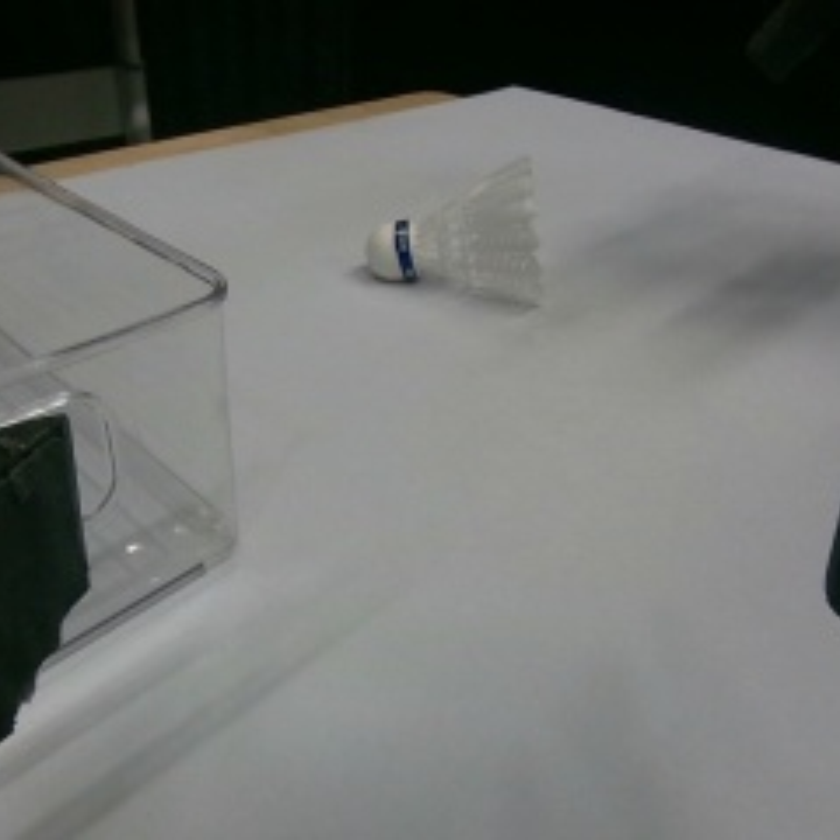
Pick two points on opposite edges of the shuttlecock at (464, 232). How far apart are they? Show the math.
True size ≈ 7.4 cm
Edges: (372, 232), (537, 232)
Size in pixels = 537 - 372 = 165 px
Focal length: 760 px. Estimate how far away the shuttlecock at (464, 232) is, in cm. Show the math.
Distance from the camera = focal length · true size / size in pixels = 760 · 7.4 / 165 = 34.1 cm
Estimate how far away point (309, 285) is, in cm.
34.4
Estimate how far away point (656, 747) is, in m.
0.169
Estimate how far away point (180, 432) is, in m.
0.172
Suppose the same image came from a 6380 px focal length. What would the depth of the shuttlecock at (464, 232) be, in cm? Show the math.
Distance from the camera = focal length · true size / size in pixels = 6380 · 7.4 / 165 = 286.1 cm
